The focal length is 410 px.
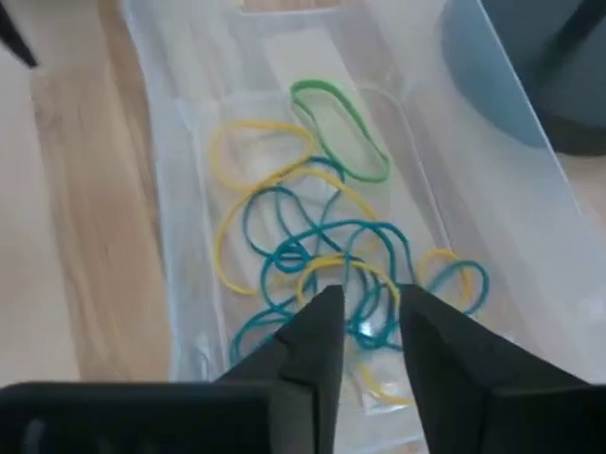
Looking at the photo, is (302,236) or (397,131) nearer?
(302,236)

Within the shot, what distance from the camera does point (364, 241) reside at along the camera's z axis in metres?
0.20

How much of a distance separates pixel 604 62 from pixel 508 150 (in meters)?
0.08

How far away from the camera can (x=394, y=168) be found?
0.728 feet

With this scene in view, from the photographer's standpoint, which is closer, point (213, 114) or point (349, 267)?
point (349, 267)

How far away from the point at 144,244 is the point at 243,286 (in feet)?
0.17

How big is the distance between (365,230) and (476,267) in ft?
0.20

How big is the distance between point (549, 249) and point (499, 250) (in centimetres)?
2.9

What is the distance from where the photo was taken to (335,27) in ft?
0.85

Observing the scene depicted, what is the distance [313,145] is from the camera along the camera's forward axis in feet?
0.74

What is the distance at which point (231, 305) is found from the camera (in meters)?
0.19

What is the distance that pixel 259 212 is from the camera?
0.691 ft

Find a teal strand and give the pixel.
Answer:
(362, 329)

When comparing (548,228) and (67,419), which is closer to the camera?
(67,419)

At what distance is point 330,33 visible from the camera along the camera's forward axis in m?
0.26

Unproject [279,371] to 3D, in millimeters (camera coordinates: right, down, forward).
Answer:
(-3, 22, 62)

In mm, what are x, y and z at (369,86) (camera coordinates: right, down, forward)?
(40, -84, 242)

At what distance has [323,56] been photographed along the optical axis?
24.9cm
